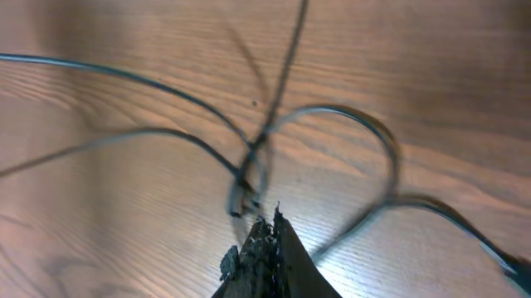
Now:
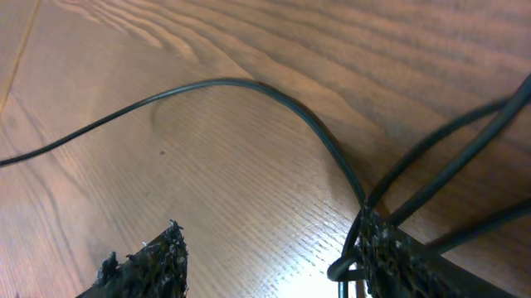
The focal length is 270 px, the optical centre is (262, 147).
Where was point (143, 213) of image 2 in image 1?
[80, 220]
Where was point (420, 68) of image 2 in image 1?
[201, 102]
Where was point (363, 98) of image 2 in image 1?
[183, 120]
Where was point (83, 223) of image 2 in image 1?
[32, 248]
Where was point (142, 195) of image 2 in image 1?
[77, 210]
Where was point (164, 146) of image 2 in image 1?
[86, 173]
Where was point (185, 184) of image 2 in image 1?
[104, 192]
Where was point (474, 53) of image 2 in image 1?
[218, 93]
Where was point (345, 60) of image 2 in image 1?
[172, 103]
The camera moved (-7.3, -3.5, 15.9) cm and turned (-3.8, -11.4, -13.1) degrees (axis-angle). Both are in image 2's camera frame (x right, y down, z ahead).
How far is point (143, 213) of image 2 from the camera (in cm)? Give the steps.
Same point in image 1: (80, 220)
Lens distortion: small
Corrected for the turn = (80, 220) rotated by (3.8, 11.4, 13.1) degrees = (143, 162)
Disparity in y = 162 - 213 = -51 px
Pixels from centre = 162 - 147 = 15 px
Depth = (focal length * move down - pixels from centre * move ahead) / disparity = (270 * (-3.5) - 15 * 15.9) / (-51) = (-945 - 238.5) / (-51) = -1183.5 / (-51) = 23.2 cm
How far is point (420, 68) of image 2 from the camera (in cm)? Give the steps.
Same point in image 1: (201, 102)
Lens distortion: small
Corrected for the turn = (201, 102) rotated by (3.8, 11.4, 13.1) degrees = (268, 78)
Disparity in x = 268 - 420 = -152 px
Pixels from centre = 268 - 262 = 6 px
Depth = (focal length * move right - pixels from centre * move ahead) / disparity = (270 * (-7.3) - 6 * 15.9) / (-152) = (-1971 - 95.4) / (-152) = -2066.4 / (-152) = 13.6 cm
